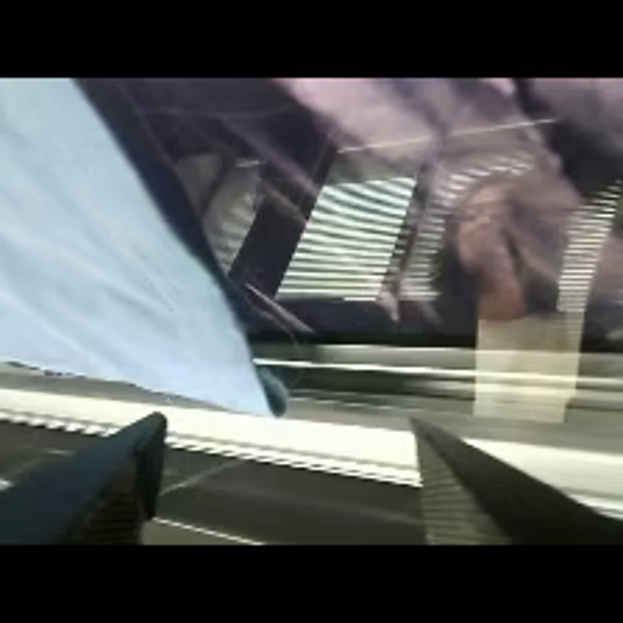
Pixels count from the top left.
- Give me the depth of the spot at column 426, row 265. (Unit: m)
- About 0.155 m from the camera.
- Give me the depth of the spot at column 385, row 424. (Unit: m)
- About 0.219 m from the camera.
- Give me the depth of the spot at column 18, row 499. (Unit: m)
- About 0.111 m from the camera.
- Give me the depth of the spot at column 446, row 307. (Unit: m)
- About 0.165 m from the camera.
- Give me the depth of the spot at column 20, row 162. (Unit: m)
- About 0.168 m from the camera.
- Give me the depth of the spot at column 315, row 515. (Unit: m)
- About 0.260 m from the camera.
